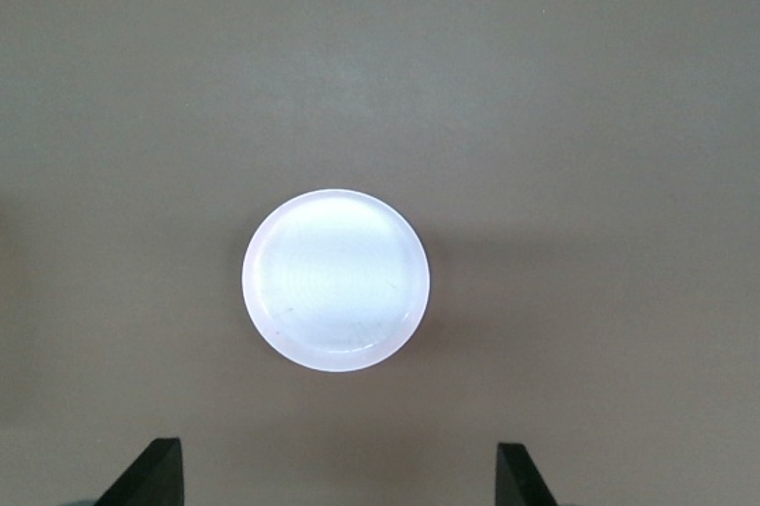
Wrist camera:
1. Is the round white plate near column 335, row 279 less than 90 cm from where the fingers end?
Yes
